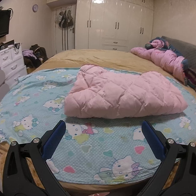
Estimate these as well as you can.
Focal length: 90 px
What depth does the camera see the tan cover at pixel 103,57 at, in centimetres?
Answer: 112.5 centimeters
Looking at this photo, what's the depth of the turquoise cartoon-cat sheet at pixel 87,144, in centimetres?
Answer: 24.6 centimeters
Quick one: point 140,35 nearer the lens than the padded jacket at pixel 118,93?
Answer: nope
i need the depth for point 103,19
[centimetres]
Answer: 193.1 centimeters
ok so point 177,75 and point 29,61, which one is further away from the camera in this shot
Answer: point 29,61
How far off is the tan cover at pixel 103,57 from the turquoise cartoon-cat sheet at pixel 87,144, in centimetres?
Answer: 110.6 centimeters
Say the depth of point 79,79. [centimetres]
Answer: 37.3 centimeters
